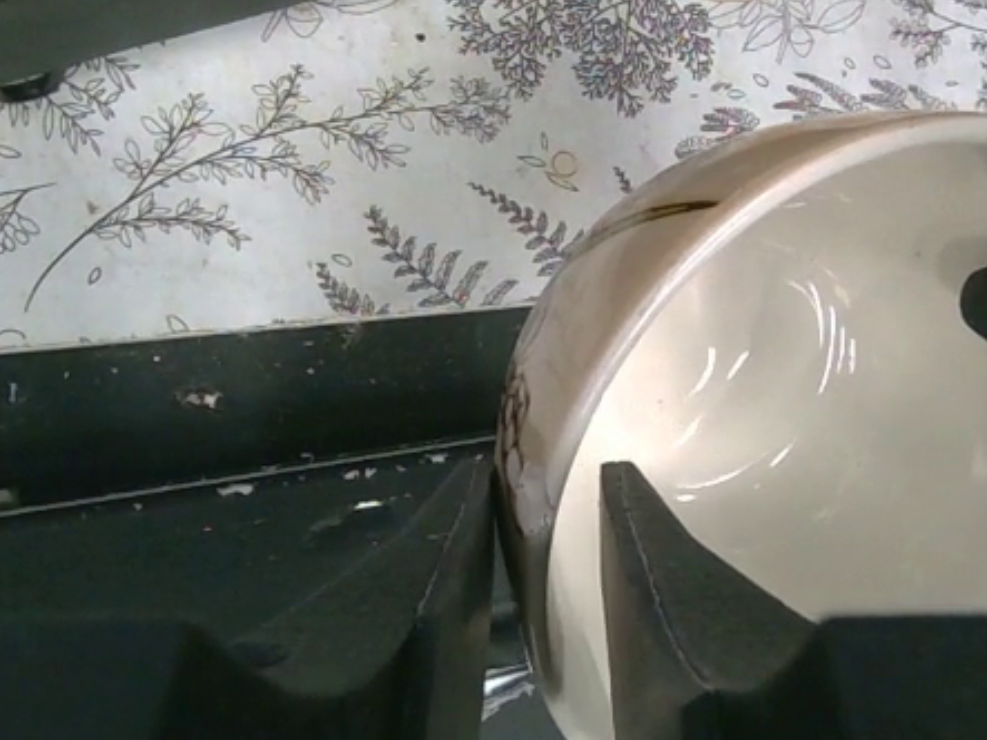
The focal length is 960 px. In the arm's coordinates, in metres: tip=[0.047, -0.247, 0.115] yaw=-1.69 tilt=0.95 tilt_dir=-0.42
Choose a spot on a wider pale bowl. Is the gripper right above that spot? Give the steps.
Wider pale bowl: pixel (754, 359)
Spot straight below the gripper: (396, 427)
Offset right in the image: about 0.052 m
Offset up in the image: about 0.017 m
Image right, in the arm's axes = (cos(yaw), sin(yaw)) = (cos(-1.69), sin(-1.69)) = (-0.119, -0.993)
Image up, in the arm's axes = (-sin(yaw), cos(yaw)) = (0.993, -0.119)
Move = offset right * image right + offset up * image up = 0.052 * (-0.119, -0.993) + 0.017 * (0.993, -0.119) = (0.011, -0.054) m
Target = tip + move = (0.047, -0.247) + (0.011, -0.054) = (0.058, -0.301) m
Length of the move = sqrt(0.011^2 + (-0.054)^2) = 0.055 m
Lined up (within 0.02 m)? 0.055 >= 0.02, so no
